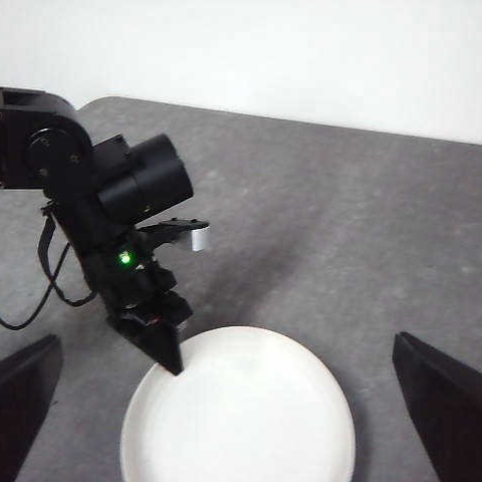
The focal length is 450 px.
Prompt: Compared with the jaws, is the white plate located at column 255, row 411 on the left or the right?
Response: right

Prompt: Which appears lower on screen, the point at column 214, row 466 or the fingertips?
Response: the point at column 214, row 466

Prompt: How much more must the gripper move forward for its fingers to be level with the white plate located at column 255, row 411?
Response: 25.1 centimetres

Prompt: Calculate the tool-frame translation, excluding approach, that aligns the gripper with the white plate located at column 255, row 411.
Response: right: 2.8 centimetres, then down: 24.7 centimetres

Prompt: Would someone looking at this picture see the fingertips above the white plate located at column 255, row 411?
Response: yes

